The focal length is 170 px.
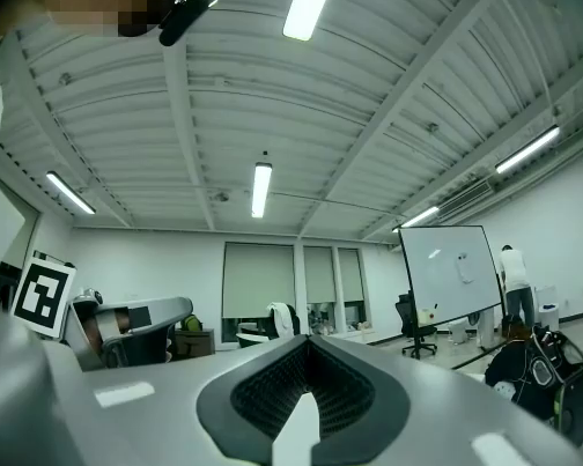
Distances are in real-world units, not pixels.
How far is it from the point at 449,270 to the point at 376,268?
119.96 inches

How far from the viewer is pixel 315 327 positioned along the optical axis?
3.332 m

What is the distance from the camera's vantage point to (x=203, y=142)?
1806 millimetres

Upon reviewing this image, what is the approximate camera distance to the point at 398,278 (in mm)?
4016

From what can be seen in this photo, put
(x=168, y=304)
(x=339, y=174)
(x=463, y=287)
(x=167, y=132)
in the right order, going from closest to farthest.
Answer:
(x=168, y=304) < (x=463, y=287) < (x=167, y=132) < (x=339, y=174)

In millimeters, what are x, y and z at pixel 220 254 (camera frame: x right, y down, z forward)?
(-1456, 428, 3457)

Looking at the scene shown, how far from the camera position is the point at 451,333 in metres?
2.257

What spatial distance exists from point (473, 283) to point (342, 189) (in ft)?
7.078

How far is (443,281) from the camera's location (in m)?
1.114

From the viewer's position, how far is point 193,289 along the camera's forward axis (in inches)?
120.20

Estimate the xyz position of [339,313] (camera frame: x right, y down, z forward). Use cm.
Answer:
(102.8, 176.9, 345.2)

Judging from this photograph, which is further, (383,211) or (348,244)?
(348,244)

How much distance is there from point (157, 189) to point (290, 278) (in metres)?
2.923

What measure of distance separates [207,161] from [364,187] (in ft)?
7.520

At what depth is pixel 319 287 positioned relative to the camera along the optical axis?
3.706 meters

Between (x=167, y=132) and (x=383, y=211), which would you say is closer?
(x=167, y=132)

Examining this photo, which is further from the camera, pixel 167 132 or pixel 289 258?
pixel 289 258

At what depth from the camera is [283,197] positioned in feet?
9.353

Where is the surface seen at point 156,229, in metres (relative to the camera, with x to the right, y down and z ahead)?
(-2.722, -0.120, 3.137)

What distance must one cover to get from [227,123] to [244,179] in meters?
0.887

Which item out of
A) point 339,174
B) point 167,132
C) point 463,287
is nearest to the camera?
point 463,287

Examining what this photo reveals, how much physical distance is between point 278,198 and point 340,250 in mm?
2189

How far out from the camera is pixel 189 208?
9.747 feet
